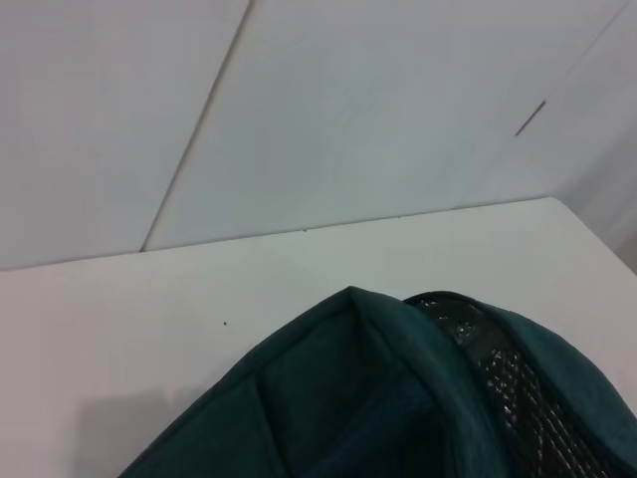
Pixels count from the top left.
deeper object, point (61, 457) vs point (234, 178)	Point (234, 178).
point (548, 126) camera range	63 centimetres.
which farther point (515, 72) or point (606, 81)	Point (606, 81).
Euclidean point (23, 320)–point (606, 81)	57 centimetres.
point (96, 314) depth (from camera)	36 centimetres.
